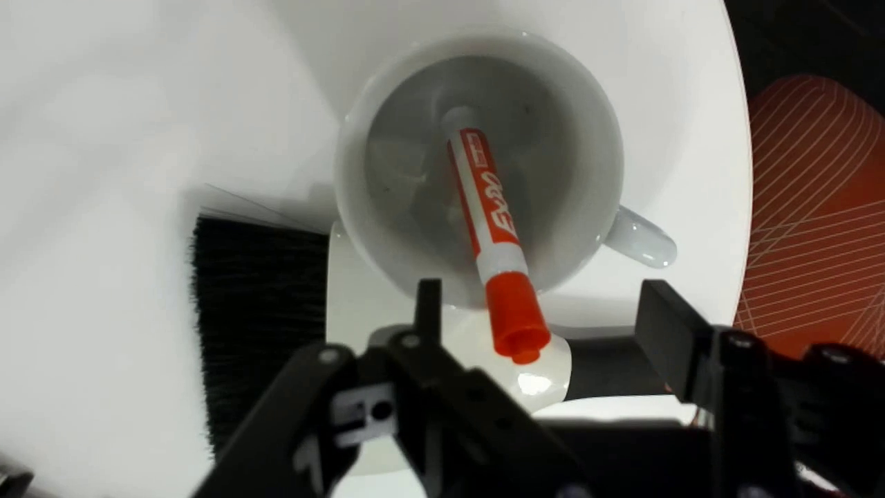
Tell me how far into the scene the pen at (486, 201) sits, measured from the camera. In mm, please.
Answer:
193 millimetres
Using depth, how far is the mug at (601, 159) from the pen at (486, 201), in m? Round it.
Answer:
0.04 metres
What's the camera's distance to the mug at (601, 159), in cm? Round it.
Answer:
18 centimetres
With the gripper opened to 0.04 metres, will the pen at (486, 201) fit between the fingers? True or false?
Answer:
true
